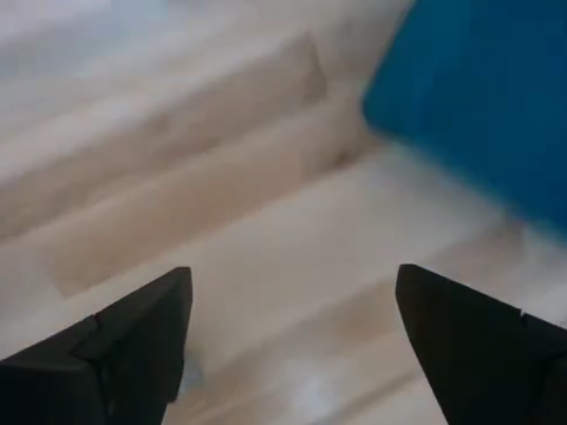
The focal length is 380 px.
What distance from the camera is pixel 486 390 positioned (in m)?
0.072

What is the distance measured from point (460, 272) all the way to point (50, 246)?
285 mm

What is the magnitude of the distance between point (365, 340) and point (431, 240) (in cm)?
9.0

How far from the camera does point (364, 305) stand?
0.929 feet

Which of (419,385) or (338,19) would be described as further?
(419,385)

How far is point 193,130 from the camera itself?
0.212 meters

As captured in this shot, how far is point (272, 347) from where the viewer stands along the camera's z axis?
0.887 ft

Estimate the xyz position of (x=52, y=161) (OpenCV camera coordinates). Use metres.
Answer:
(-0.122, -0.027, 0.195)

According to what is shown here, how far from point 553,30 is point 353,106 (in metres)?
0.148

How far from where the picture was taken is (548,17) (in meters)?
0.256

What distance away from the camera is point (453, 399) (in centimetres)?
8.2

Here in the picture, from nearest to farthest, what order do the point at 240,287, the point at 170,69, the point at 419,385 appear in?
the point at 170,69, the point at 240,287, the point at 419,385

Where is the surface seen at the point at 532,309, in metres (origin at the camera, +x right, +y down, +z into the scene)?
(0.216, 0.085, 0.339)

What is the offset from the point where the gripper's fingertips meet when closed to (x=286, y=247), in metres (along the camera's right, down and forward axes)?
(-0.003, 0.003, 0.141)

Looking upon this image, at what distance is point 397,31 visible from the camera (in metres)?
0.230

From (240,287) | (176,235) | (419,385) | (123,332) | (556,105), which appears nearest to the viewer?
(123,332)

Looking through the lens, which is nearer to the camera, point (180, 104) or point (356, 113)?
point (180, 104)

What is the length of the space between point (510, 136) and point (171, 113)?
23.2cm

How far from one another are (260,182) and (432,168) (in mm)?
122

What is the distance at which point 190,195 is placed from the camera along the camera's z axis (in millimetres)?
222

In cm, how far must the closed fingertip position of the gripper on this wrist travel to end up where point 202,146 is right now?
13.1

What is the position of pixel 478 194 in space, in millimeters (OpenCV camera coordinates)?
(142, -13, 285)

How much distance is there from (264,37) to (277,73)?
20mm

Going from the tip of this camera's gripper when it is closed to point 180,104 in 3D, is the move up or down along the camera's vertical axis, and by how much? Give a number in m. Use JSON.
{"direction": "up", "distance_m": 0.079}

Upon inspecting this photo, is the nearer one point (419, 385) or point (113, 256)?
point (113, 256)

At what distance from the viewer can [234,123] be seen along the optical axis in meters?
0.218

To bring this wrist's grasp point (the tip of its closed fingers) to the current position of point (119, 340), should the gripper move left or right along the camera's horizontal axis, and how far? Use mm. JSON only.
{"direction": "left", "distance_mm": 32}
